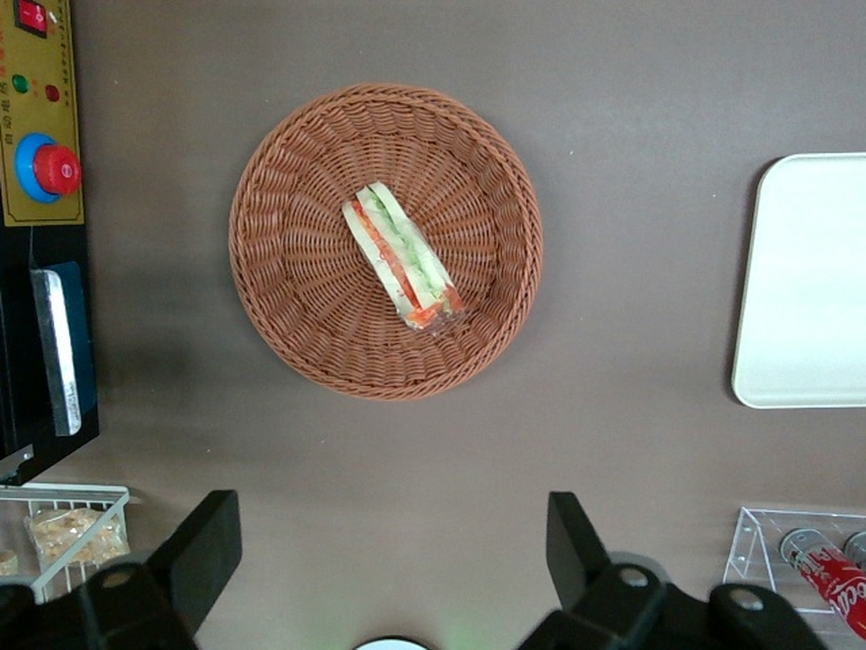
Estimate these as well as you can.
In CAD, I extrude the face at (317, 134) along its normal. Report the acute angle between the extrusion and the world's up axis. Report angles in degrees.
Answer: about 59 degrees
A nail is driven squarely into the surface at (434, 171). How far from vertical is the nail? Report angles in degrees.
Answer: about 7 degrees
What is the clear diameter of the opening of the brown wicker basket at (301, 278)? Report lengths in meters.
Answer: about 0.275 m
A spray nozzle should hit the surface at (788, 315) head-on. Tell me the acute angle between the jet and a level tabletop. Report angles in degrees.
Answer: about 89 degrees
